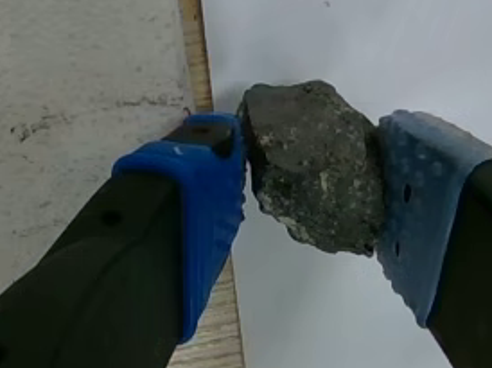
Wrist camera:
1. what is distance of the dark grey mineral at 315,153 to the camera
~4.7 inches
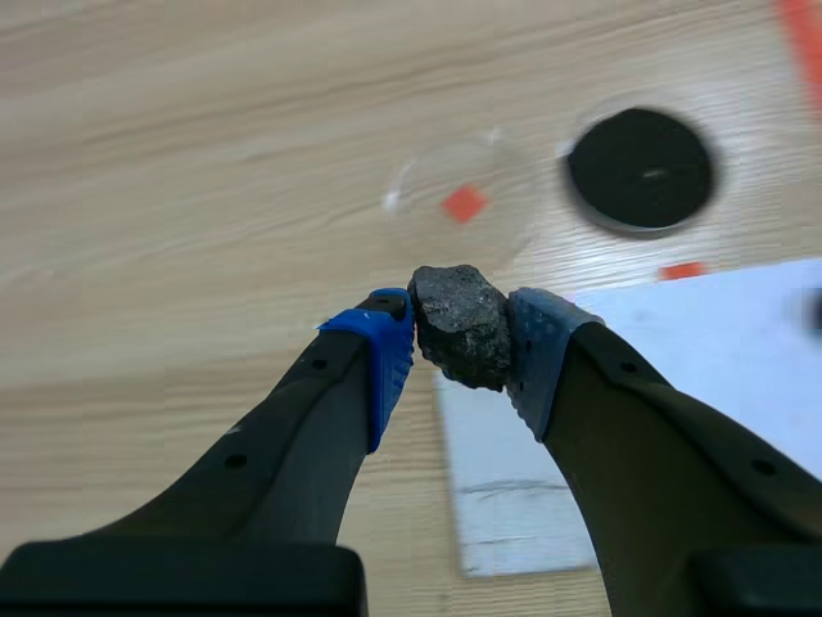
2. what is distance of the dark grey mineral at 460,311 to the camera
~4.7 inches
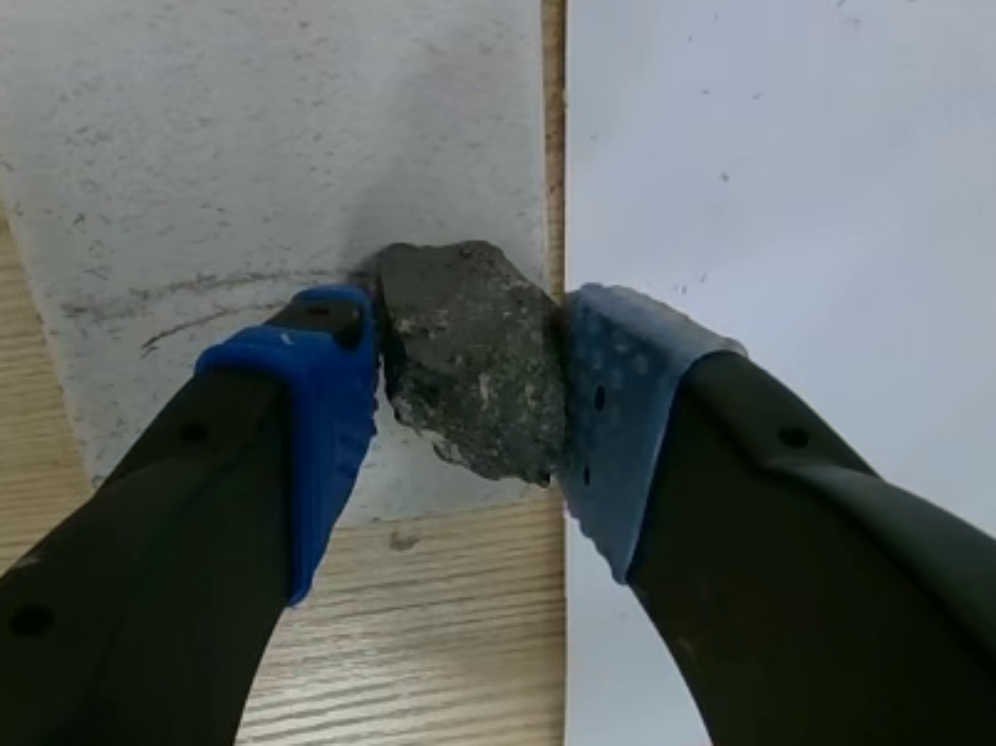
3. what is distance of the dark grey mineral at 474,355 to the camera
~4.7 inches
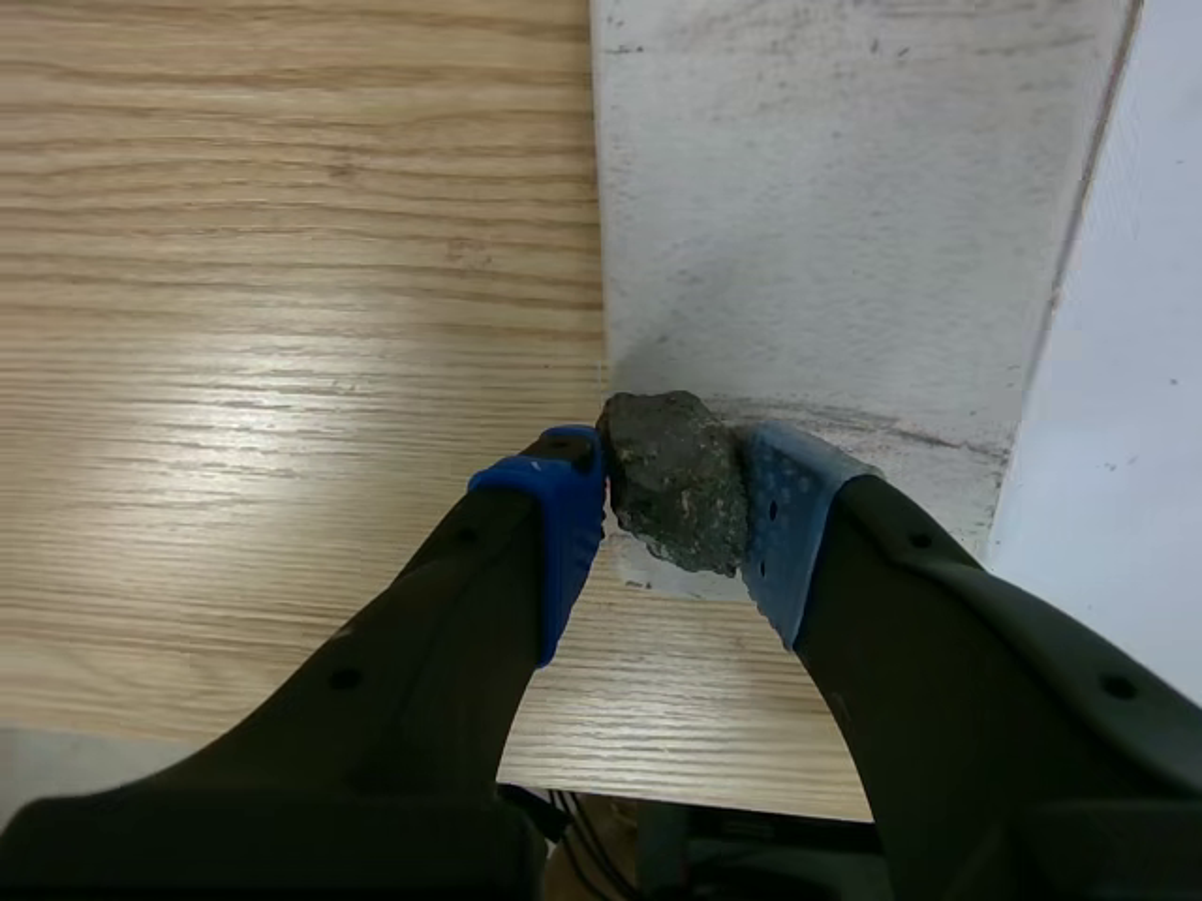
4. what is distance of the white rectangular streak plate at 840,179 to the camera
~3.6 inches
